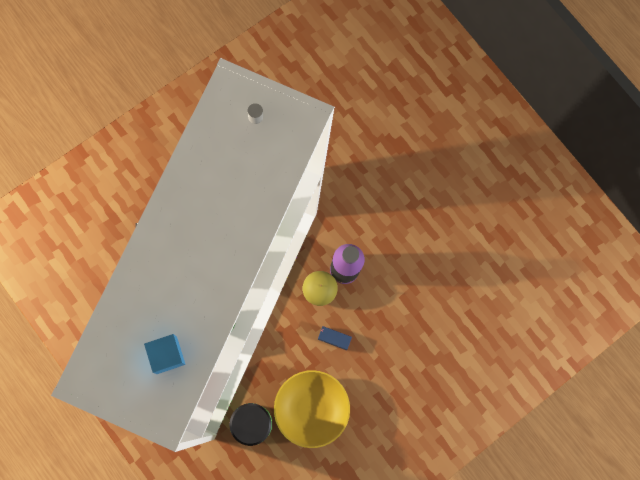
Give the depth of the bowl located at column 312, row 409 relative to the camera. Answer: 5.2 feet
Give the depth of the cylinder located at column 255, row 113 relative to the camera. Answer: 3.5 feet
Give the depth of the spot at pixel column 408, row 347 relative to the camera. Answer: 5.3 feet
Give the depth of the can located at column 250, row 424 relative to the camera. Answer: 4.8 feet
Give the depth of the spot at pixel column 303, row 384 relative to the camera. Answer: 5.2 feet
